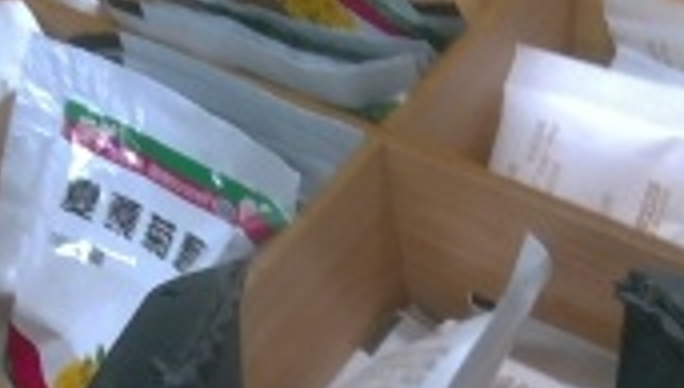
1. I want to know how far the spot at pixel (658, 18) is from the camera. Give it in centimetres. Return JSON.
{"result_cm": 18}
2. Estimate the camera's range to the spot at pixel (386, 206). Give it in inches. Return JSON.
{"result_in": 6}
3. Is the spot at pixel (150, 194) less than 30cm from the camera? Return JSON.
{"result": true}
